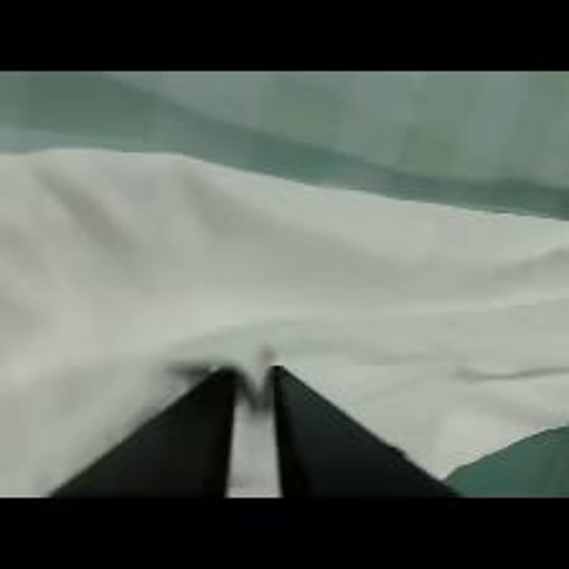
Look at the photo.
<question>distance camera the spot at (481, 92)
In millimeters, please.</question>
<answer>297 mm</answer>
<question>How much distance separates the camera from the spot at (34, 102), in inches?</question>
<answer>6.9 in</answer>
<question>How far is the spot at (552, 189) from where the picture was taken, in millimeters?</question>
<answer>366 mm</answer>
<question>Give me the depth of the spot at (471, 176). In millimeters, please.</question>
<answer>312 mm</answer>
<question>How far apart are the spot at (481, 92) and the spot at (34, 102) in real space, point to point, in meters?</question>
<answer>0.215 m</answer>
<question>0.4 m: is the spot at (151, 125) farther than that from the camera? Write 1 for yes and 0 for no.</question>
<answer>0</answer>
